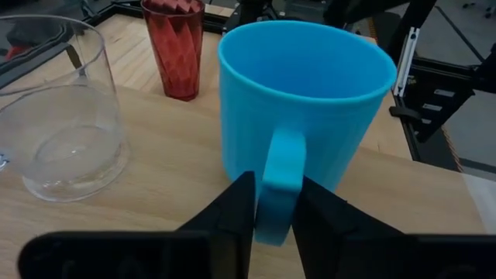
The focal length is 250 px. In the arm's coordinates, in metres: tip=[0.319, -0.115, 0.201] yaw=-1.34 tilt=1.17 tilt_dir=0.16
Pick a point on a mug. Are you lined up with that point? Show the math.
Mug: at (310, 101)
Spot straight below the gripper: (272, 185)
Offset right in the image ~ 0.007 m
Offset up in the image ~ 0.012 m
Image right, in the arm's axes = (cos(yaw), sin(yaw)) = (cos(-1.34), sin(-1.34)) = (0.229, -0.973)
Image up, in the arm's axes = (-sin(yaw), cos(yaw)) = (0.973, 0.229)
Move = offset right * image right + offset up * image up = 0.007 * (0.229, -0.973) + 0.012 * (0.973, 0.229) = (0.013, -0.004) m
Goal = tip + move = (0.319, -0.115) + (0.013, -0.004) = (0.332, -0.119) m
Length of the move = sqrt(0.013**2 + (-0.004)**2) = 0.014 m
Lined up (within 0.02 m)? 0.014 < 0.02, so yes
